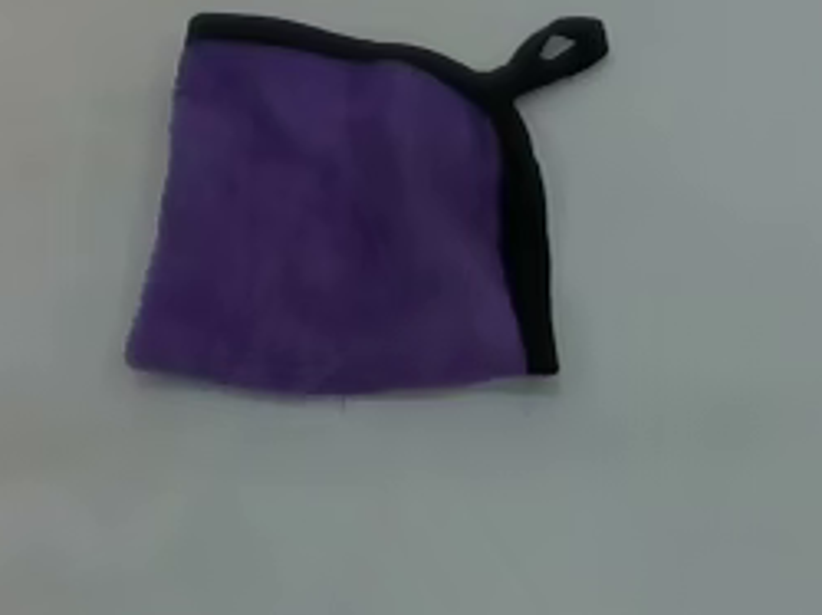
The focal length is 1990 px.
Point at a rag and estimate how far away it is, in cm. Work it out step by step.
Position in the image: (343, 208)
Endpoints: (168, 165), (548, 224)
Size in pixels = sqrt((548 - 168)**2 + (224 - 165)**2) = 385 px
Physical size ~ 11.2 cm
Distance = focal length * physical size / size in pixels = 1990 * 11.2 / 385 = 57.9 cm
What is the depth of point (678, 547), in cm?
53.2
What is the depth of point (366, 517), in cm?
53.6
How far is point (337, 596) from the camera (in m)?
0.524
